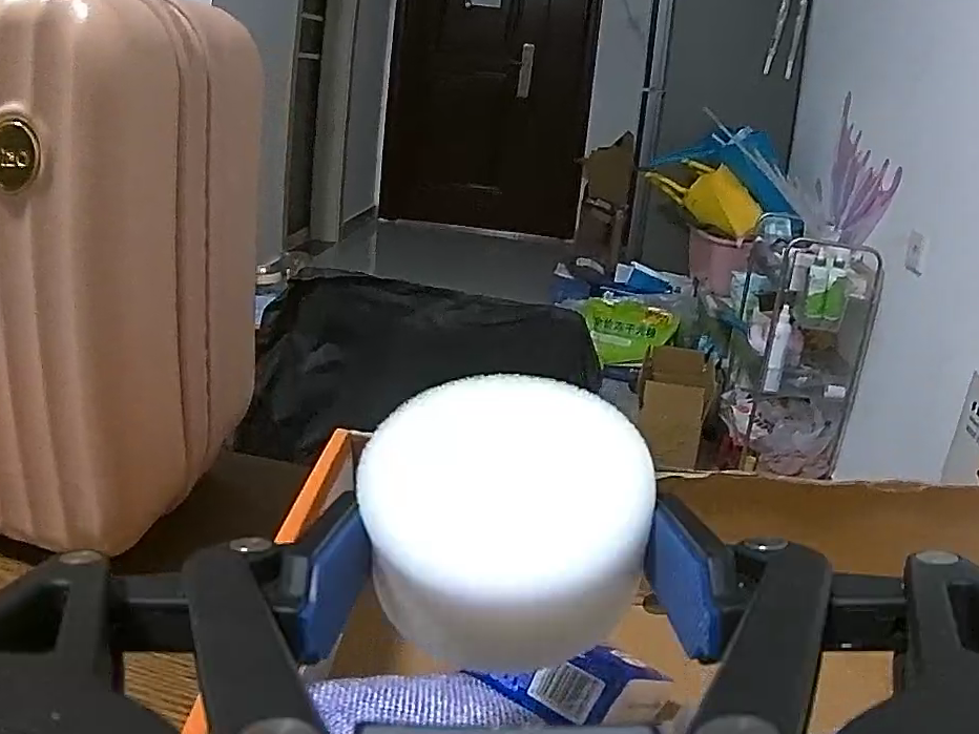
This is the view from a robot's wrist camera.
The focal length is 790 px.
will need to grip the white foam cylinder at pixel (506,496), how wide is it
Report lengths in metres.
I'd say 0.051 meters.
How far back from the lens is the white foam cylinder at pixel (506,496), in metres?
0.137 meters.
